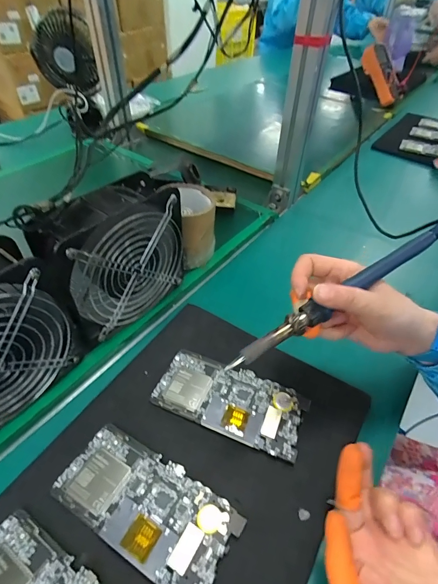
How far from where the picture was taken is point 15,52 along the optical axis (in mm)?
1308

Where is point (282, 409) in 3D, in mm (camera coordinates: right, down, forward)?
(65, 120, 338)

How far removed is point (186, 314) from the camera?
431 millimetres

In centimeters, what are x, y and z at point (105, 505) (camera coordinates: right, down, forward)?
(-9.5, 17.9, 27.8)

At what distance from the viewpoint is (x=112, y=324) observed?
0.38 metres

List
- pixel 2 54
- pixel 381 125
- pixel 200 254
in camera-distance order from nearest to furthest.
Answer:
pixel 200 254, pixel 381 125, pixel 2 54

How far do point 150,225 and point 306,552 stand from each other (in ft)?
1.07

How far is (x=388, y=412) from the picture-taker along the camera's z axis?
14.30 inches

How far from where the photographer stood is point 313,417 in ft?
1.09

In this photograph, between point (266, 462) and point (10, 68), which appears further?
point (10, 68)

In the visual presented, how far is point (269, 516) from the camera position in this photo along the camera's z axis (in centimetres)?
28.0

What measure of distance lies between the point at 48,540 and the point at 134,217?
0.921 feet

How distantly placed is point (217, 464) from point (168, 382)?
0.10 metres

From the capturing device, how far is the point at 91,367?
377mm

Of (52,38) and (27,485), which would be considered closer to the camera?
(27,485)

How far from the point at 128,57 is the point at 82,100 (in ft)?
4.19

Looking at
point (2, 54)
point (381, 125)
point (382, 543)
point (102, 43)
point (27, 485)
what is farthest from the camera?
point (2, 54)

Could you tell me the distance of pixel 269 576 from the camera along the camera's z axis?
0.817 ft

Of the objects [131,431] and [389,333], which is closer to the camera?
[389,333]

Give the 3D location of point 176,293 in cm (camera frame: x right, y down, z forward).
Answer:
(-5.8, 0.2, 45.2)

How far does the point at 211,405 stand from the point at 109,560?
0.481 ft

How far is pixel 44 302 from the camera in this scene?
0.29m

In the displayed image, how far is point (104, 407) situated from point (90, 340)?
79mm
